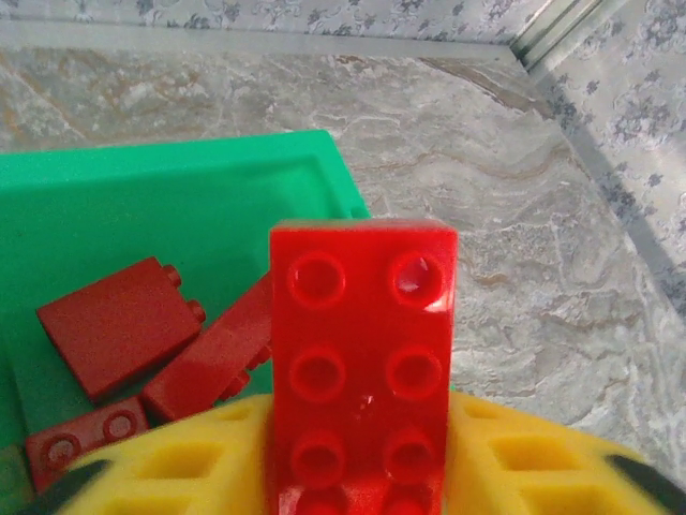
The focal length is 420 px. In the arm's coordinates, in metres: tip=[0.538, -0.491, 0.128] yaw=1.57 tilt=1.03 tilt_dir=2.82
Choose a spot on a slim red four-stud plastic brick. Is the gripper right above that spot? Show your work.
Slim red four-stud plastic brick: at (54, 447)
Where the gripper would land: (354, 416)
Error right in the image ≈ -0.061 m
Error up in the image ≈ -0.004 m
Image right, in the arm's axes = (cos(yaw), sin(yaw)) = (cos(1.57), sin(1.57)) = (0.001, 1.000)
Image up, in the arm's axes = (-sin(yaw), cos(yaw)) = (-1.000, 0.001)
Move = error right · image right + error up · image up = -0.061 · (0.001, 1.000) + (-0.004) · (-1.000, 0.001) = (0.004, -0.061) m
New position = tip + move = (0.538, -0.491) + (0.004, -0.061) = (0.542, -0.552) m
Length of the move = √(0.004² + (-0.061)²) = 0.061 m
Lined up (within 0.02 m)? 0.061 ≥ 0.02, so no
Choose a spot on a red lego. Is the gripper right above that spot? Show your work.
Red lego: at (118, 327)
Where the gripper would land: (354, 416)
Error right in the image ≈ -0.053 m
Error up in the image ≈ 0.030 m
Image right, in the arm's axes = (cos(yaw), sin(yaw)) = (cos(1.57), sin(1.57)) = (0.001, 1.000)
Image up, in the arm's axes = (-sin(yaw), cos(yaw)) = (-1.000, 0.001)
Move = error right · image right + error up · image up = -0.053 · (0.001, 1.000) + 0.030 · (-1.000, 0.001) = (-0.030, -0.053) m
New position = tip + move = (0.538, -0.491) + (-0.030, -0.053) = (0.508, -0.544) m
Length of the move = √((-0.030)² + (-0.053)²) = 0.061 m
Lined up (within 0.02 m)? 0.061 ≥ 0.02, so no
